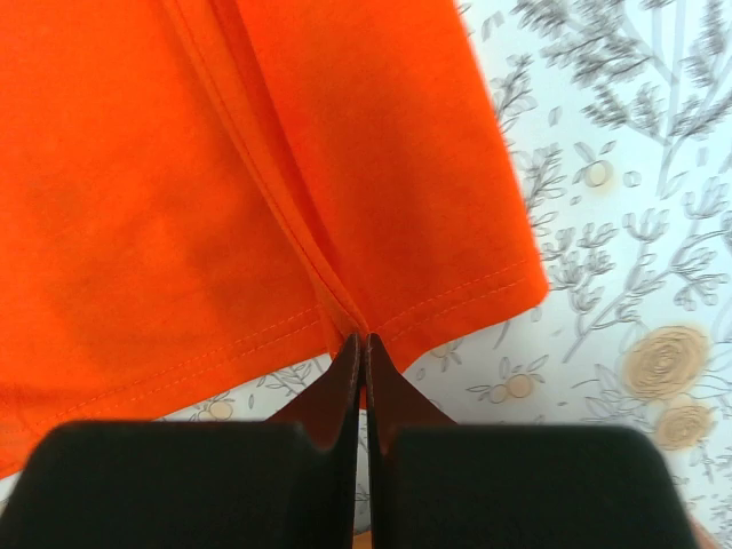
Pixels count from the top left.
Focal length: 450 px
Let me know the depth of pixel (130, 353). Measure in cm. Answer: Close to 17.7 centimeters.
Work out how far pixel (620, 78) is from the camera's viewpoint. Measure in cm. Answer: Roughly 15.0 centimeters.
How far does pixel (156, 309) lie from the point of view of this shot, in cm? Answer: About 17.1 centimeters from the camera.
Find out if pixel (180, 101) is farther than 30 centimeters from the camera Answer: No.
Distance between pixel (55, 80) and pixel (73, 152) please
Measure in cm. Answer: Roughly 2.2 centimeters.
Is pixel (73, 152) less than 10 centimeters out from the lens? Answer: No.
